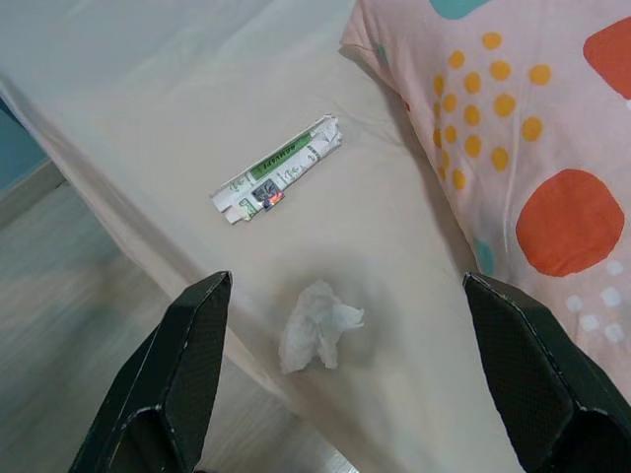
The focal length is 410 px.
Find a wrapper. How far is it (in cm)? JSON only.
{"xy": [277, 168], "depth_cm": 39.9}
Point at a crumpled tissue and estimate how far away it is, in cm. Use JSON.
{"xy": [318, 336], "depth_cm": 31.8}
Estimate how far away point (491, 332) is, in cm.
9.7
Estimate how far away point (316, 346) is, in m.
0.32
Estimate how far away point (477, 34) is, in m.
0.29
